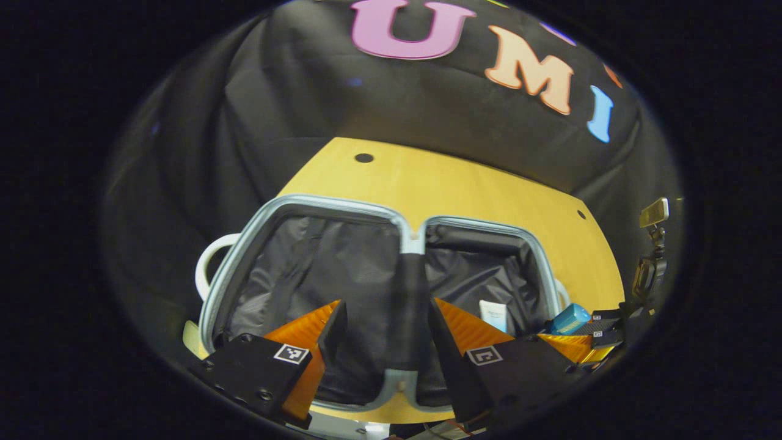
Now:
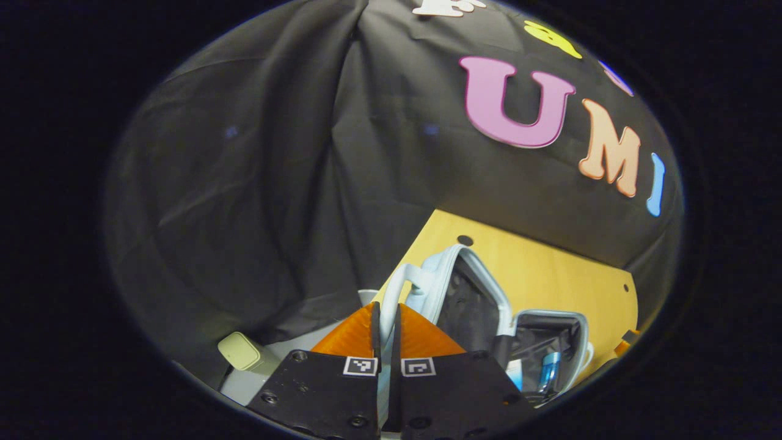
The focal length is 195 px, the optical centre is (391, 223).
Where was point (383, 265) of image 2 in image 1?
hidden
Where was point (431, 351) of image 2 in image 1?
on the gripper
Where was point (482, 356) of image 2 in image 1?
on the gripper
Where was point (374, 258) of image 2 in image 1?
hidden
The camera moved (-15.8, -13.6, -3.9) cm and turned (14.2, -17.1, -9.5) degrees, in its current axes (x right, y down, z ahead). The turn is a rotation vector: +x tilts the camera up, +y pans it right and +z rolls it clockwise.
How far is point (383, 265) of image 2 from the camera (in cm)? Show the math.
Match in image 1: hidden, so can't triangulate
Estimated depth: about 89.5 cm
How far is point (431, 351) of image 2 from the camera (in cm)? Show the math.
Match in image 1: it moves with the camera, so can't triangulate
Estimated depth: about 7.4 cm
